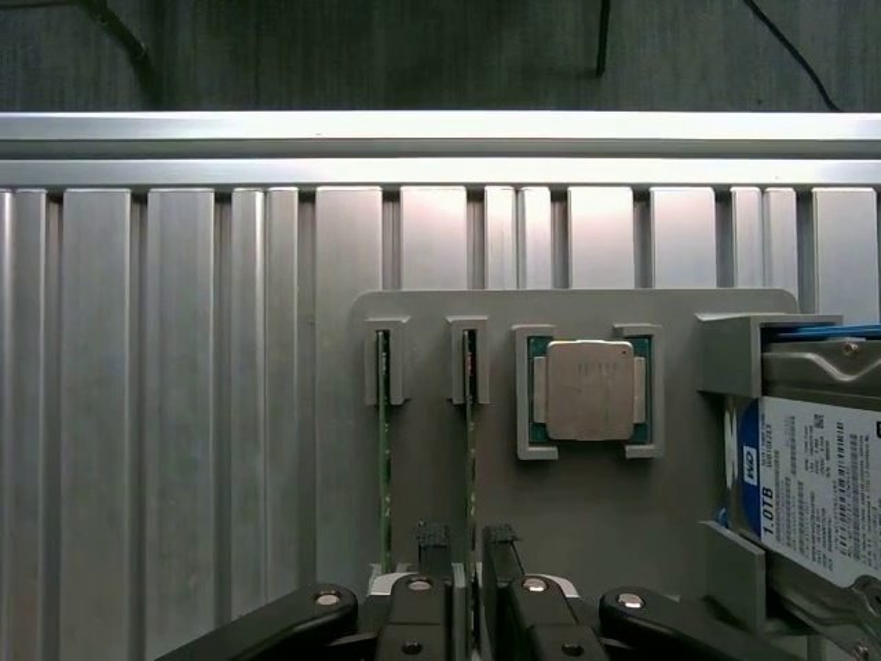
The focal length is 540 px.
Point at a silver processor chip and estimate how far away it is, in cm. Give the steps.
Pixel: (592, 402)
Edges: (591, 340), (591, 439)
Apparent size = 439 − 340 = 99 px
Actual size ≈ 4.3 cm
Depth = focal length × actual size ÷ apparent size = 540 × 4.3 ÷ 99 = 23.5 cm
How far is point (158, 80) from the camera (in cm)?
109.8
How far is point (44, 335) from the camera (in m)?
0.252
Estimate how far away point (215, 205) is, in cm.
25.9
